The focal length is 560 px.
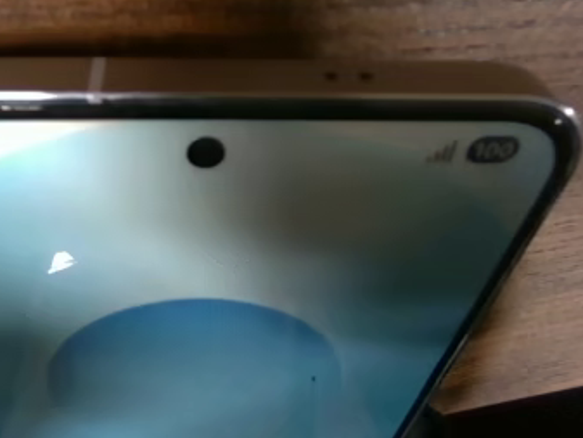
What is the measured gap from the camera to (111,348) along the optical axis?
67mm

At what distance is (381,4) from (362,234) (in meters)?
0.026

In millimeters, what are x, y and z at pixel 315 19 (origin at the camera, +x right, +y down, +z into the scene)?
(2, -22, 64)

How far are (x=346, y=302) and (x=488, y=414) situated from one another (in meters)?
0.066

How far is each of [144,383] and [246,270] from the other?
0.024 meters

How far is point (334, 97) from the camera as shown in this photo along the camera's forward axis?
51 mm

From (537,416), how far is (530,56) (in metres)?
0.072

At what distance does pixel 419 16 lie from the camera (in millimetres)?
69

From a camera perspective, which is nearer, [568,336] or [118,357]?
[118,357]

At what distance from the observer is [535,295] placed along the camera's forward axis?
0.129 m

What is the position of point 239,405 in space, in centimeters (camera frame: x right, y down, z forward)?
(-0.7, 2.6, 7.8)

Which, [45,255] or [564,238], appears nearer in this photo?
[45,255]

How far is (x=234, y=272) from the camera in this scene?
61 millimetres

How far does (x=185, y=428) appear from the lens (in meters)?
0.080

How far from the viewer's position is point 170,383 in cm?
7.3

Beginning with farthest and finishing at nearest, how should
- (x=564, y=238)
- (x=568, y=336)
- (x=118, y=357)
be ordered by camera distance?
(x=568, y=336) → (x=564, y=238) → (x=118, y=357)

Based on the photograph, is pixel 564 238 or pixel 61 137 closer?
pixel 61 137

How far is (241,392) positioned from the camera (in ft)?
0.250

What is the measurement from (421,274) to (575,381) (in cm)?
13.7

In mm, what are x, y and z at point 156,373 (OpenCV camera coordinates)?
(-18, 20, 71)

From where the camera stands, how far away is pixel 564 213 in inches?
4.35

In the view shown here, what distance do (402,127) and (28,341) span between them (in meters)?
0.048

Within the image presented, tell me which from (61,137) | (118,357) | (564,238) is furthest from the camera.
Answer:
(564,238)
